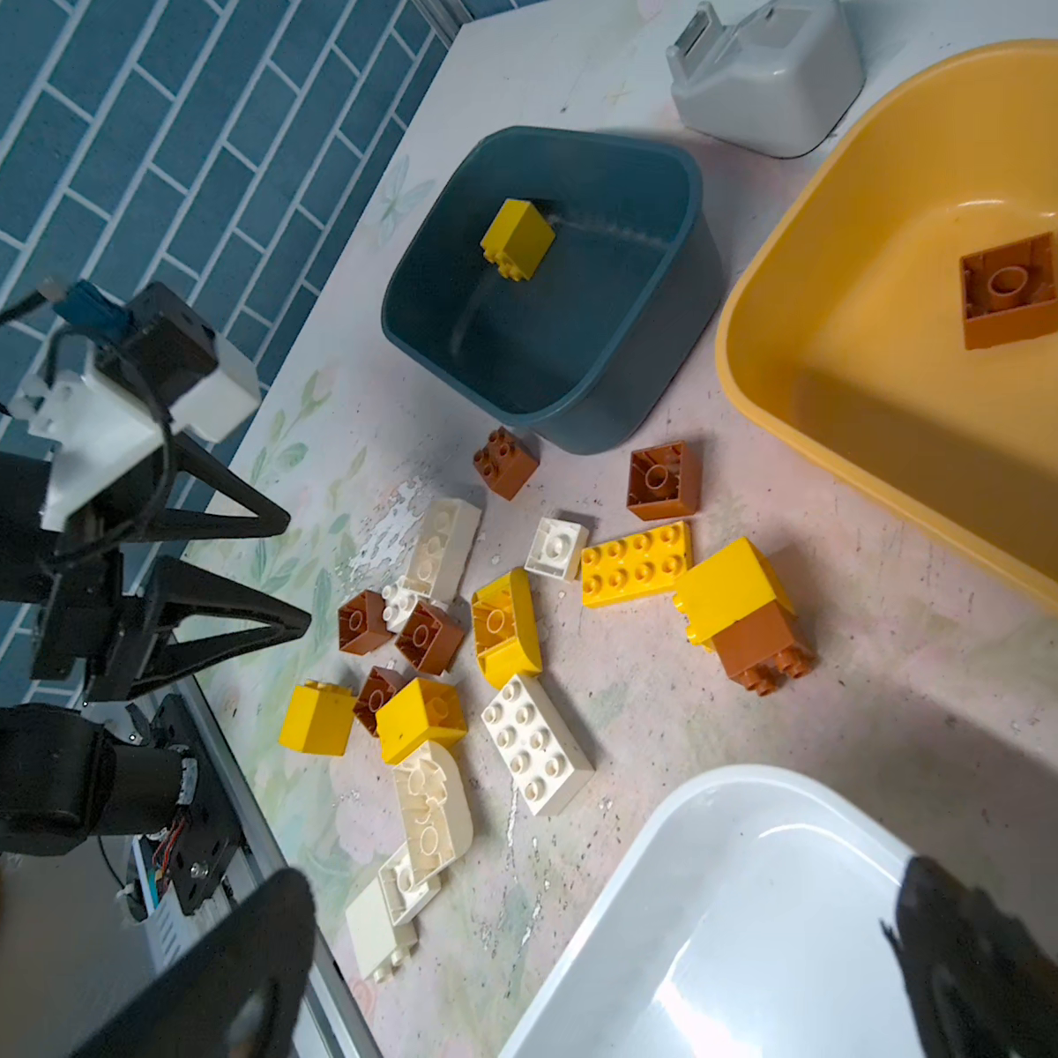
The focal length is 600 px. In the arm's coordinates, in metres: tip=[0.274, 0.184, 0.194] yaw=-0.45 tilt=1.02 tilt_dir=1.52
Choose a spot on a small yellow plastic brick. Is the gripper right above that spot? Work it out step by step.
Small yellow plastic brick: pixel (635, 567)
Where the gripper would land: (834, 865)
Error right in the picture ≈ -0.076 m
Error up in the picture ≈ 0.131 m
Picture right, in the arm's axes = (cos(yaw), sin(yaw)) = (cos(-0.45), sin(-0.45)) = (0.900, -0.435)
Picture up, in the arm's axes = (-sin(yaw), cos(yaw)) = (0.435, 0.900)
Move = error right × picture right + error up × picture up = -0.076 × (0.900, -0.435) + 0.131 × (0.435, 0.900) = (-0.011, 0.151) m
Target = tip + move = (0.274, 0.184) + (-0.011, 0.151) = (0.263, 0.335) m
Distance to move = √((-0.011)² + 0.151²) = 0.151 m
Lined up (within 0.02 m)? 0.151 ≥ 0.02, so no
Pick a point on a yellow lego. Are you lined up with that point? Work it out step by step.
Yellow lego: pixel (517, 240)
Where the gripper would land: (834, 865)
Error right in the picture ≈ -0.149 m
Error up in the picture ≈ 0.387 m
Picture right, in the arm's axes = (cos(yaw), sin(yaw)) = (cos(-0.45), sin(-0.45)) = (0.900, -0.435)
Picture up, in the arm's axes = (-sin(yaw), cos(yaw)) = (0.435, 0.900)
Move = error right × picture right + error up × picture up = -0.149 × (0.900, -0.435) + 0.387 × (0.435, 0.900) = (0.034, 0.413) m
Target = tip + move = (0.274, 0.184) + (0.034, 0.413) = (0.308, 0.597) m
Distance to move = √(0.034² + 0.413²) = 0.414 m
Lined up (within 0.02 m)? 0.414 ≥ 0.02, so no
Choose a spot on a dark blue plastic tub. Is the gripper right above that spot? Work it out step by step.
Dark blue plastic tub: pixel (564, 350)
Where the gripper would land: (834, 865)
Error right in the picture ≈ -0.125 m
Error up in the picture ≈ 0.297 m
Picture right, in the arm's axes = (cos(yaw), sin(yaw)) = (cos(-0.45), sin(-0.45)) = (0.900, -0.435)
Picture up, in the arm's axes = (-sin(yaw), cos(yaw)) = (0.435, 0.900)
Move = error right × picture right + error up × picture up = -0.125 × (0.900, -0.435) + 0.297 × (0.435, 0.900) = (0.017, 0.322) m
Target = tip + move = (0.274, 0.184) + (0.017, 0.322) = (0.291, 0.506) m
Distance to move = √(0.017² + 0.322²) = 0.322 m
Lined up (within 0.02 m)? 0.322 ≥ 0.02, so no
